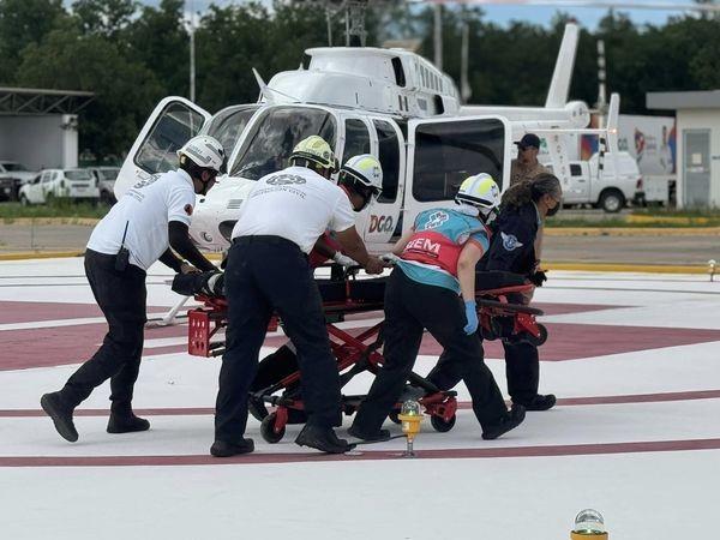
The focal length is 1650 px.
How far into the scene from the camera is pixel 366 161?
10.3 m

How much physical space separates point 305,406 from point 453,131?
32.1ft

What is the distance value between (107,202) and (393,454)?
156 ft

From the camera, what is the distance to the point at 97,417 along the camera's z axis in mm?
11359

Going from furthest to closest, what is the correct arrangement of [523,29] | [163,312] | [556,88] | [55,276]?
[523,29] > [556,88] > [55,276] > [163,312]

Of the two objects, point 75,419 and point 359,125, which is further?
point 359,125

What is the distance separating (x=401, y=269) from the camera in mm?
10281

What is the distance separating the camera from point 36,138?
72750 millimetres

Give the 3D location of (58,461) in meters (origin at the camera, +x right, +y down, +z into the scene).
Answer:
(-1.74, 1.11, 9.55)

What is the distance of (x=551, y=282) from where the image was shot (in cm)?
2327

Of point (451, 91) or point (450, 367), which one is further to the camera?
point (451, 91)

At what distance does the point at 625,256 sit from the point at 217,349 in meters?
18.9

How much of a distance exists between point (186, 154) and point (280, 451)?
2.05m

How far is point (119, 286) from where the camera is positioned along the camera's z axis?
1048cm

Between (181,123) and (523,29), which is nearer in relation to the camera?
(181,123)

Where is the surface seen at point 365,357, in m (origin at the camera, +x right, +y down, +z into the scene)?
(0.04, 0.57, 10.84)

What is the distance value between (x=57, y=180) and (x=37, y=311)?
39916mm

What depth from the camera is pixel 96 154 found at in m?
72.2

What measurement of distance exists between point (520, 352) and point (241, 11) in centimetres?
6107

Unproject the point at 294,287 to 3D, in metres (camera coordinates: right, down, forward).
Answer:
(-0.39, 0.10, 9.73)

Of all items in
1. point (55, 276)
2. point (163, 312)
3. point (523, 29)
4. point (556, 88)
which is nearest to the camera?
point (163, 312)

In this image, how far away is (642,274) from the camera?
82.2 feet

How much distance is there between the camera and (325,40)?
70.2 meters
